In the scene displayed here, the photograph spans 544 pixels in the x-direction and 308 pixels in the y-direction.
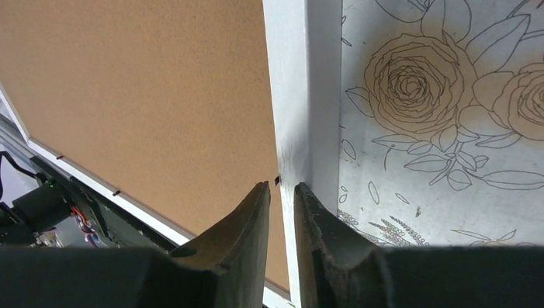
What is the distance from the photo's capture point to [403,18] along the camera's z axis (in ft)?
0.373

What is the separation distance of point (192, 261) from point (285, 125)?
0.082 m

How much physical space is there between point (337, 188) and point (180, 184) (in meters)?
0.131

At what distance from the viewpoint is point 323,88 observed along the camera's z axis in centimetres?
13.2

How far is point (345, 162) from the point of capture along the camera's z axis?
163mm

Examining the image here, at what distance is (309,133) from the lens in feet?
0.445

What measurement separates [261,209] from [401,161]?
0.066 meters

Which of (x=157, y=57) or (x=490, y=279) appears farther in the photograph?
(x=157, y=57)

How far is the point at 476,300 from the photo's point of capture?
3.0 centimetres

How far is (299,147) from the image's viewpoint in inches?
5.57

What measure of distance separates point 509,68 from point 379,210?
86 millimetres

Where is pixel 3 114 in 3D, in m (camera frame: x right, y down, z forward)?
(-0.452, -0.067, 0.573)

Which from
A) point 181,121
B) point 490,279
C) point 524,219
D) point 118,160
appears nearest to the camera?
point 490,279

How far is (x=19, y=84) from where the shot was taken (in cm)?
36.5

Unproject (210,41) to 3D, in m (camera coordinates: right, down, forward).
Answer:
(-0.029, -0.053, 0.156)

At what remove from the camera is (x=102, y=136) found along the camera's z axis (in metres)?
0.297

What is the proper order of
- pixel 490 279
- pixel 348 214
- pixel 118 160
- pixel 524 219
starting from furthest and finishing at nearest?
1. pixel 118 160
2. pixel 348 214
3. pixel 524 219
4. pixel 490 279

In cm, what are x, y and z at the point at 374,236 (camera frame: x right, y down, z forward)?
(5.4, 4.3, 17.5)

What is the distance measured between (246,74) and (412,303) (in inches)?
5.32

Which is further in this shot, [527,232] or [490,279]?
[527,232]

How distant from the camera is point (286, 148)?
145 mm

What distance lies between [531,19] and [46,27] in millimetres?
301

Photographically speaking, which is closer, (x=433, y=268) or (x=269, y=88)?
(x=433, y=268)
